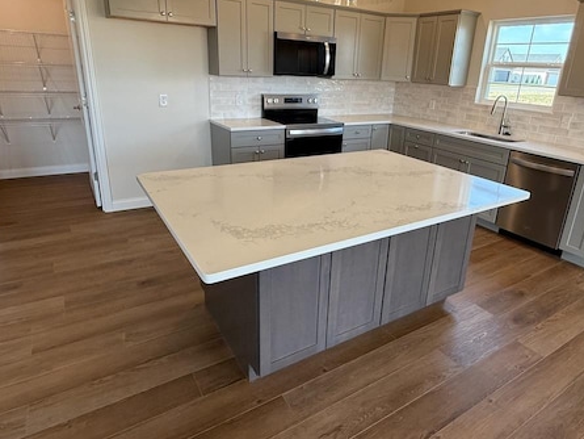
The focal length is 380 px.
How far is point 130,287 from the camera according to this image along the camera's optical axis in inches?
113

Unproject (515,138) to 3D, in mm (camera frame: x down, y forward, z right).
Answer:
(-866, 3864, 2394)

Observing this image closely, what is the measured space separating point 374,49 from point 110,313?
409 cm

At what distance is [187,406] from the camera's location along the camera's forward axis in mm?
1910

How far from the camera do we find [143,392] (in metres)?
2.00

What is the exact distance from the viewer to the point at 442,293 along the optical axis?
2519mm

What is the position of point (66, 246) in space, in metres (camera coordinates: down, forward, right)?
(0.21, 3.44, -1.89)

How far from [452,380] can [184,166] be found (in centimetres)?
348

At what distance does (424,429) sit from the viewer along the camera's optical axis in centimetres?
177

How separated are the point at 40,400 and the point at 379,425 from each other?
1.59 m

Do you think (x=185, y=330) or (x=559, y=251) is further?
(x=559, y=251)

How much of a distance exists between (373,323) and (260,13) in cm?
329

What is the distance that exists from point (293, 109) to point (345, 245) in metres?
3.50

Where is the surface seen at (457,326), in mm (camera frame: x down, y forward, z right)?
(683, 2420, 1068)

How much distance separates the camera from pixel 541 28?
3603 millimetres

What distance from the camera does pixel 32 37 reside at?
16.4 ft

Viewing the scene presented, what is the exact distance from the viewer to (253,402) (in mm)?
1919

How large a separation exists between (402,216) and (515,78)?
3251 mm

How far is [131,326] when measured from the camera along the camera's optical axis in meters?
2.46

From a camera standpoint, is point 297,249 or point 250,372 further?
point 250,372

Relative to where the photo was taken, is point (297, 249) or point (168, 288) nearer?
point (297, 249)

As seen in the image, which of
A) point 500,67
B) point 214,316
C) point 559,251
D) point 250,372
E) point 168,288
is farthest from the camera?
point 500,67

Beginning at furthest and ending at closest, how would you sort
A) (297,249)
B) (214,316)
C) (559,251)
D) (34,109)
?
1. (34,109)
2. (559,251)
3. (214,316)
4. (297,249)
